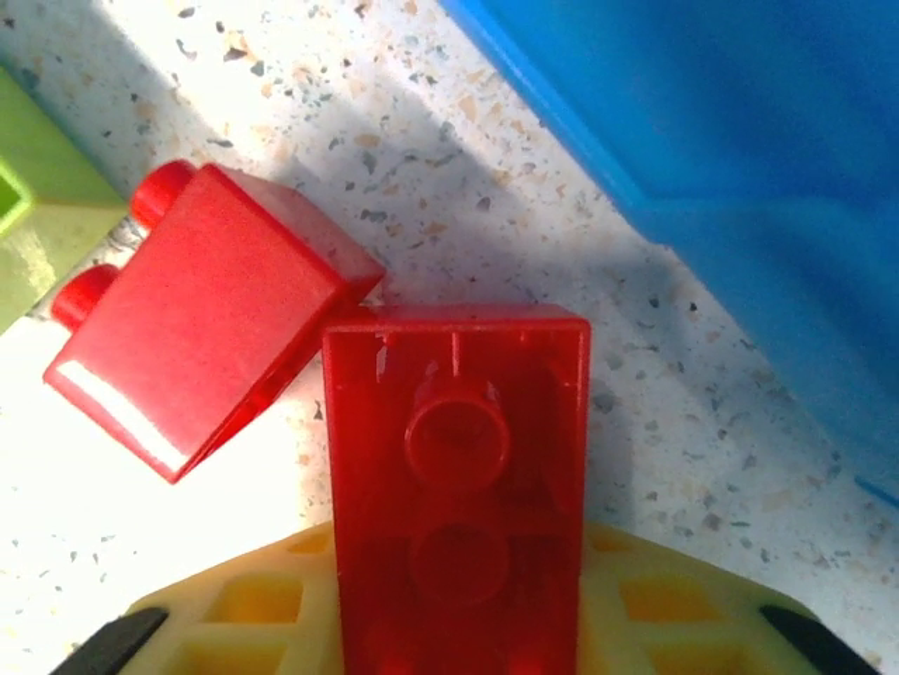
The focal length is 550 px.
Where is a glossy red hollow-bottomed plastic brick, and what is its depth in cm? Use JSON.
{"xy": [457, 404], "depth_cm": 6.4}
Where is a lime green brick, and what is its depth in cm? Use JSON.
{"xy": [61, 207], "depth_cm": 6.9}
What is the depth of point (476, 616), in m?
0.071
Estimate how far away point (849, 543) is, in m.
0.094
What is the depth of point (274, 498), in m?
0.096
